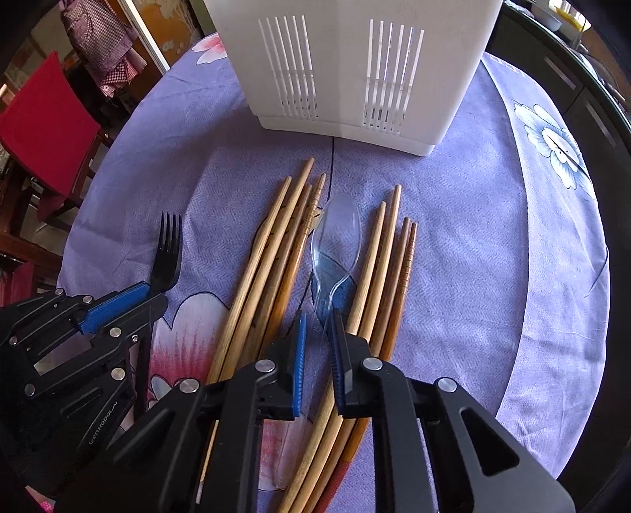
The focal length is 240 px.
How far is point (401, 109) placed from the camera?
11.1 cm

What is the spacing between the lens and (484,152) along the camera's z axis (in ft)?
0.477

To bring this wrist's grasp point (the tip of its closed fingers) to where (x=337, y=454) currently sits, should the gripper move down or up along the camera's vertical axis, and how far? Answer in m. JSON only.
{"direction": "down", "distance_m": 0.073}

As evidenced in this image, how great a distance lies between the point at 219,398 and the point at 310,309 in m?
0.072

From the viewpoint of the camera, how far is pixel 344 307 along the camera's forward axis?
0.129m

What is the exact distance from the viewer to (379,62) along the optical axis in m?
0.085

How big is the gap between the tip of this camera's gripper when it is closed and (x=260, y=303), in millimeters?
34

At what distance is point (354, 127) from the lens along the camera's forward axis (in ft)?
0.457

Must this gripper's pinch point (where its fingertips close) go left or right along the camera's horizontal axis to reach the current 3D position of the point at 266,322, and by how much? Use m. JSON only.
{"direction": "left", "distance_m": 0.027}

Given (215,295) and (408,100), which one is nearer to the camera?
(408,100)

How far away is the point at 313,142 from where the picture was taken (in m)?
0.157

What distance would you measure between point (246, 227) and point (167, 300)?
7.2 centimetres

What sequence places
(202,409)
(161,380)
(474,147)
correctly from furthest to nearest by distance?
(474,147) → (161,380) → (202,409)

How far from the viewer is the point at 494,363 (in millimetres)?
110

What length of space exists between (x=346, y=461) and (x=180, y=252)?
0.166 m

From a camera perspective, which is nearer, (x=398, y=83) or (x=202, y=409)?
(x=202, y=409)

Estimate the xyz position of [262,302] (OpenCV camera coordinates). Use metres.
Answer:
(-0.029, 0.024, 0.134)

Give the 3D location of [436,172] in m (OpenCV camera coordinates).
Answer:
(0.084, -0.060, 0.143)

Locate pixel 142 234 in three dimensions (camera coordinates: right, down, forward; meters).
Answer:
(-0.134, -0.020, 0.155)

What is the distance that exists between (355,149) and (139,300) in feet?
0.577

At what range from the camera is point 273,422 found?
0.117 meters

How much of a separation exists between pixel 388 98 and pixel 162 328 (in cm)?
19.7

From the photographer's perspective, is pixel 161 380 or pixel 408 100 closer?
pixel 408 100

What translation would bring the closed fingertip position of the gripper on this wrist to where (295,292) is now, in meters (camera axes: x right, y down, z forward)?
(-0.011, -0.019, 0.005)

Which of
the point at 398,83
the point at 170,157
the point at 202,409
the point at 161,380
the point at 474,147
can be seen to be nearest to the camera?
the point at 202,409

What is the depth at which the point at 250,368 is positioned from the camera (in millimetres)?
77

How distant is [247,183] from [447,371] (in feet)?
0.567
